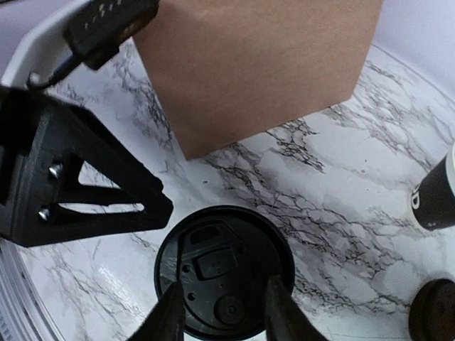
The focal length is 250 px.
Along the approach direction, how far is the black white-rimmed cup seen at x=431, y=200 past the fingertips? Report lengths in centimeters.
Around 9.7cm forward.
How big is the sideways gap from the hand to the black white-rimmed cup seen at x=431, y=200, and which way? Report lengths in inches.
I'd say 8.8in to the right.
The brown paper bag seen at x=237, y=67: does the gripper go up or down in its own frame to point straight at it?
Move up.
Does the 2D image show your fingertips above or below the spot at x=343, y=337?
In the 2D image, the fingertips are above the spot at x=343, y=337.
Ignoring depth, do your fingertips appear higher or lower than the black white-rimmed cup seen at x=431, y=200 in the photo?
The fingertips are lower in the photo.
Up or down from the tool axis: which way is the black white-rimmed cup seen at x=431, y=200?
Move the gripper down.
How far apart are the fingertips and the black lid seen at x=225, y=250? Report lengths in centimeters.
approx 4.0cm
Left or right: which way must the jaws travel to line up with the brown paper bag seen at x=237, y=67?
Right, as far as I can tell.
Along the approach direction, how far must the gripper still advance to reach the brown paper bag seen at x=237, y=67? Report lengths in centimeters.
Approximately 17.7cm.
